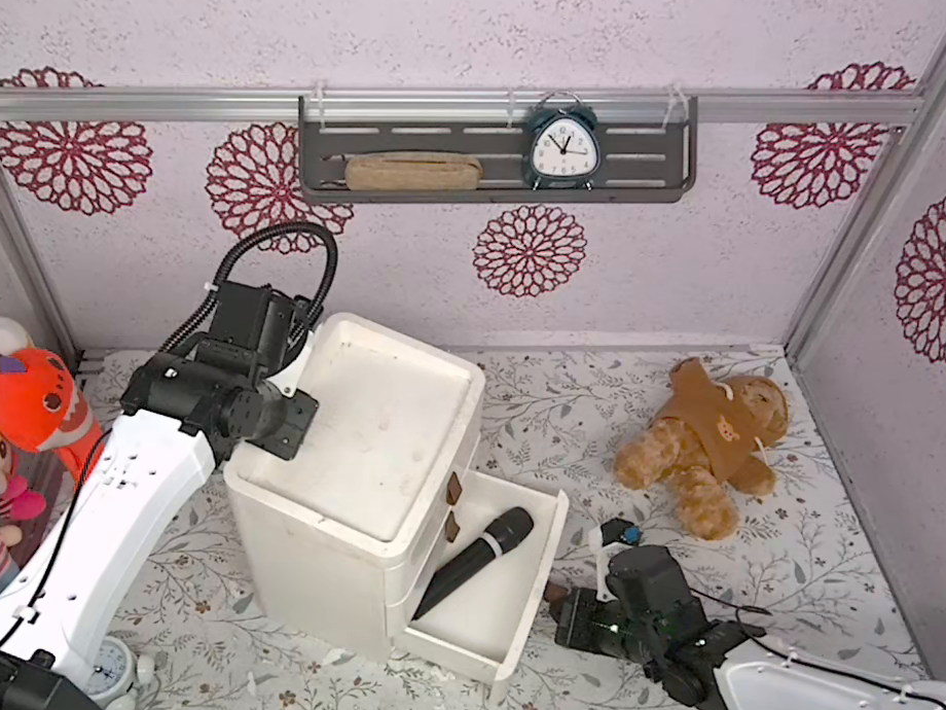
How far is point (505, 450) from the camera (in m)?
1.116
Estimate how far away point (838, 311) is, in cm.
117.6
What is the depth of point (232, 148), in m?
1.013
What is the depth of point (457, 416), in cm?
83.7
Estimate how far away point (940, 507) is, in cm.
96.8
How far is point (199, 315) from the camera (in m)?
0.613
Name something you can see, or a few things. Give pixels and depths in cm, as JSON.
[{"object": "teal alarm clock", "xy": [564, 145], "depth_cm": 91.5}]
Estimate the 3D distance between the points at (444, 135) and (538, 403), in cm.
43.0
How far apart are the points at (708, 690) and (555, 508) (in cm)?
34.5
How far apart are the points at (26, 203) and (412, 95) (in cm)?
55.8
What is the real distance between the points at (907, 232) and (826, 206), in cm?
11.4
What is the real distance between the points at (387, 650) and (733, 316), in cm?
78.3
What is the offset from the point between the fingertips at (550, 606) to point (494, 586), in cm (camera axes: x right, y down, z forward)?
-6.0, -1.1, 6.5
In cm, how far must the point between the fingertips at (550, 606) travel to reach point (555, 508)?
12.3
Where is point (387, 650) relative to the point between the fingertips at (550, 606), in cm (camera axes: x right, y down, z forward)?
-19.6, 5.2, -0.3
